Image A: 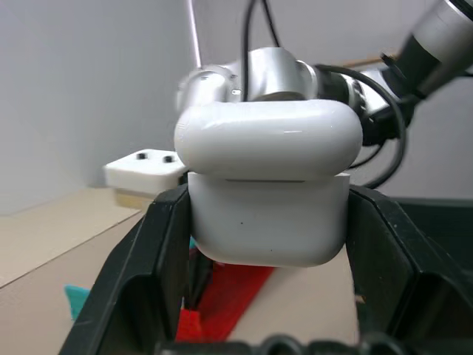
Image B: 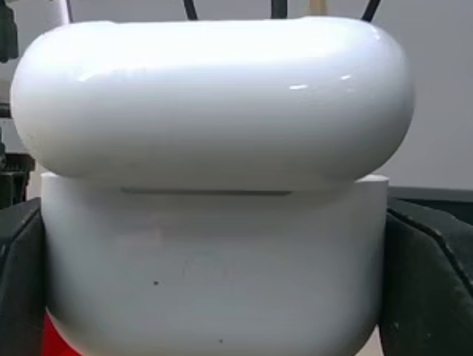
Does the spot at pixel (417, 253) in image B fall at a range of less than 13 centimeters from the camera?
Yes.
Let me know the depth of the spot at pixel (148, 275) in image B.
About 8.8 centimeters from the camera.
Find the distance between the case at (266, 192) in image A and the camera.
The depth is 8.6 centimeters.
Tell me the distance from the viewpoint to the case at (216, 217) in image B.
I'd say 8.7 centimeters.
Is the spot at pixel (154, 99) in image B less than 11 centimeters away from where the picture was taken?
Yes.
